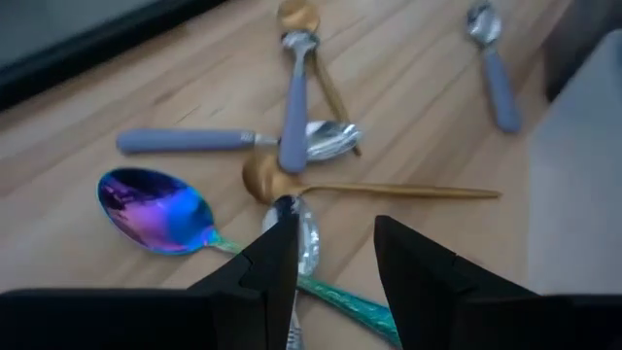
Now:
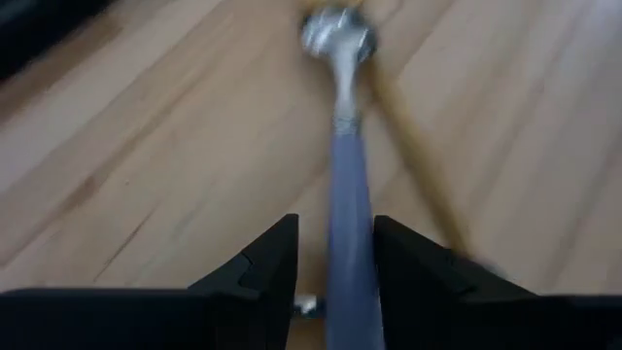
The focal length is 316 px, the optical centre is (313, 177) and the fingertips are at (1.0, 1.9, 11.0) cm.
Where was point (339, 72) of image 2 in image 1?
[297, 55]
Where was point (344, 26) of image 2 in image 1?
[304, 39]
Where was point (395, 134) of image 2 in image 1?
[322, 88]
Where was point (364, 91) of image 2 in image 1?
[311, 68]
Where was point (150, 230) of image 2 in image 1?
[198, 113]
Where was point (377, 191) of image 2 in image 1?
[311, 106]
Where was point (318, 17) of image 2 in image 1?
[291, 33]
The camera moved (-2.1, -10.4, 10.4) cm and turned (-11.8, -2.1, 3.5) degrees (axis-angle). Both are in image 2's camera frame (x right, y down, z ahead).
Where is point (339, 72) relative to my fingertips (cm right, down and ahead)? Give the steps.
In image 1: (297, 55)
Lens distortion: small
Corrected for the turn = (297, 55) rotated by (11.8, 2.1, -3.5) degrees = (297, -26)
Parallax in y = -26 − 72 = -98 px
Pixels from centre = -26 − 177 = -203 px
Depth = (focal length × move down − pixels from centre × move ahead) ÷ parallax = (316 × (-10.4) − (-203) × 10.4) ÷ (-98) = (-3286.4 − (-2111.2)) ÷ (-98) = -1175.2 ÷ (-98) = 12.0 cm
Right of the camera = (x − centre x) × depth ÷ focal length = (339 − 313) × 12.0 ÷ 316 = 1.0 cm
Down from the camera = (y − centre y) × depth ÷ focal length = (72 − 177) × 12.0 ÷ 316 = -4.0 cm
From the fingertips = (right, down, depth) − fingertips = (1.0, -4.0, 12.0) − (1.0, 1.9, 11.0) = (0.0, -5.9, 1.0) cm
Between the fingers? no
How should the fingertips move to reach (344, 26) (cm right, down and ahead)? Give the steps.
In image 1: (304, 39)
Lens distortion: small
Corrected for the turn = (304, 39) rotated by (11.8, 2.1, -3.5) degrees = (304, -47)
Parallax in y = -47 − 26 = -73 px
Pixels from centre = -47 − 177 = -224 px
Depth = (focal length × move down − pixels from centre × move ahead) ÷ parallax = (316 × (-10.4) − (-224) × 10.4) ÷ (-73) = (-3286.4 − (-2329.6)) ÷ (-73) = -956.8 ÷ (-73) = 13.1 cm
Right of the camera = (x − centre x) × depth ÷ focal length = (344 − 313) × 13.1 ÷ 316 = 1.3 cm
Down from the camera = (y − centre y) × depth ÷ focal length = (26 − 177) × 13.1 ÷ 316 = -6.3 cm
From the fingertips = (right, down, depth) − fingertips = (1.3, -6.3, 13.1) − (1.0, 1.9, 11.0) = (0.3, -8.2, 2.1) cm
Between the fingers? no
